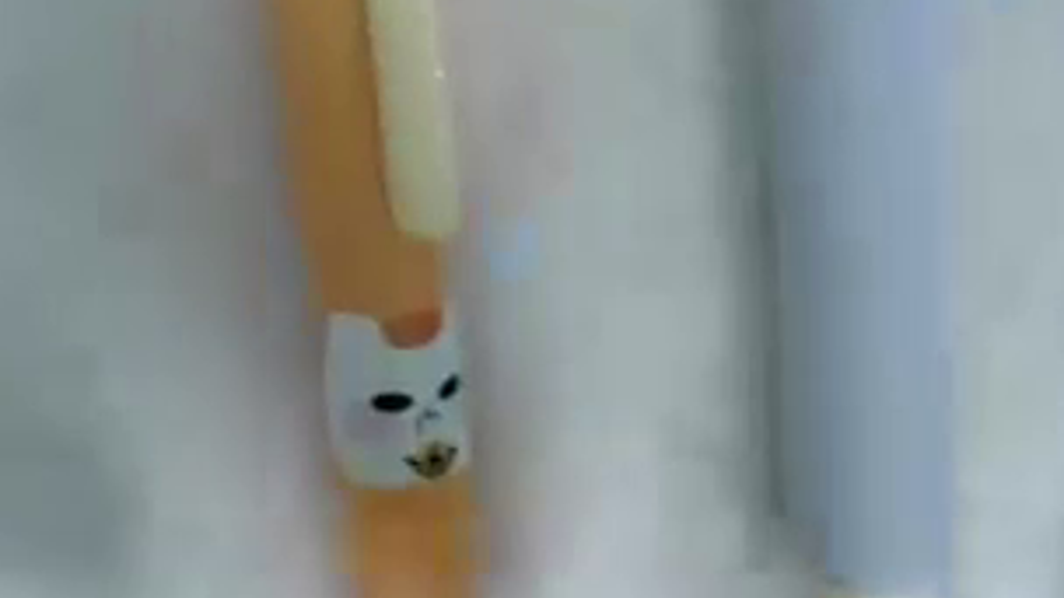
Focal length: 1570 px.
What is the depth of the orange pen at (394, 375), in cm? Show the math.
Real size ≈ 1.1 cm
Endpoints: (325, 383), (461, 369)
Apparent size = √((461 − 325)² + (383 − 369)²) = 137 px
Distance from the camera = focal length × real size / apparent size = 1570 × 1.1 / 137 = 12.6 cm
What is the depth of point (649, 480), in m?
0.14
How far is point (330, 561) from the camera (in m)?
0.14
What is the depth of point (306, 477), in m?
0.13
